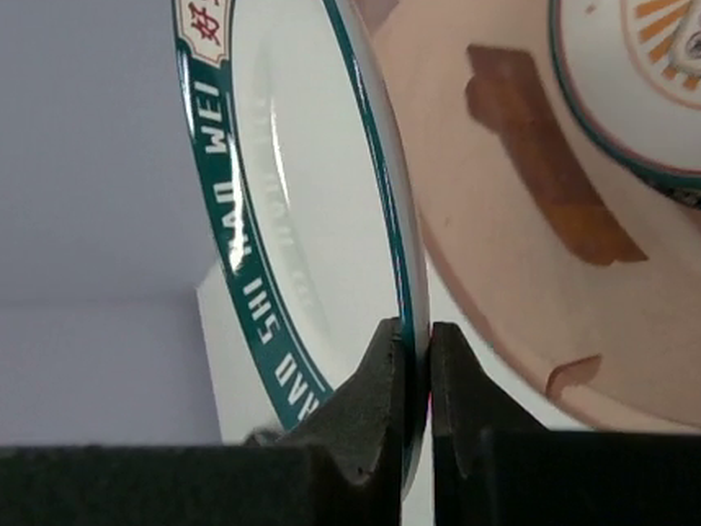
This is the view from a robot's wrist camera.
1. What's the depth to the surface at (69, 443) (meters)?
About 0.869 m.
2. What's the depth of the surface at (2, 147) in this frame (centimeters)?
About 62.0 cm.
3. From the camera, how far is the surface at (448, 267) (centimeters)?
About 26.4 cm.
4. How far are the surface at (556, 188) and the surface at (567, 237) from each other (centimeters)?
About 3.1 cm.
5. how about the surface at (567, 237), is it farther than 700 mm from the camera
No.
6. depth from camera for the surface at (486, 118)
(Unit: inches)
About 12.6 in.
